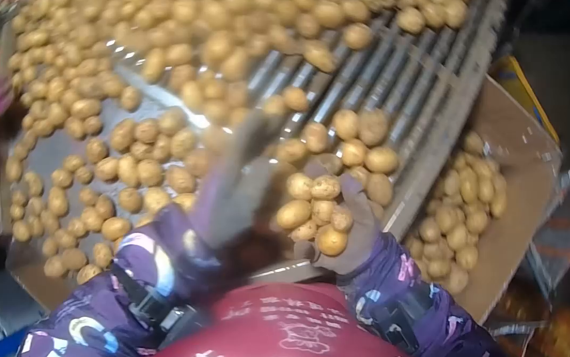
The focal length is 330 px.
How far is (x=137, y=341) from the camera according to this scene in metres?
0.27

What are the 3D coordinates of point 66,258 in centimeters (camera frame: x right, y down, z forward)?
(-39.9, 14.8, 49.6)

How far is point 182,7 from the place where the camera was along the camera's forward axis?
479mm

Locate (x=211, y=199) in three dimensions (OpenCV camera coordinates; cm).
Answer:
(-7.0, 2.0, 30.9)

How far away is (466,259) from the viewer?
600 mm

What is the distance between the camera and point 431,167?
47.3cm

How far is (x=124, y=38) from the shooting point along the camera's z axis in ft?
1.67

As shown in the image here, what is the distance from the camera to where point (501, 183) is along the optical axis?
0.62m

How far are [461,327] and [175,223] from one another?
34.2 centimetres

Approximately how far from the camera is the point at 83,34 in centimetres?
48.4

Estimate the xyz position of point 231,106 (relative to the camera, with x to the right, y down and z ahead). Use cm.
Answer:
(-8.4, -11.6, 51.4)

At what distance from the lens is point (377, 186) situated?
48.6 cm

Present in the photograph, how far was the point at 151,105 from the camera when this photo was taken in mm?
537
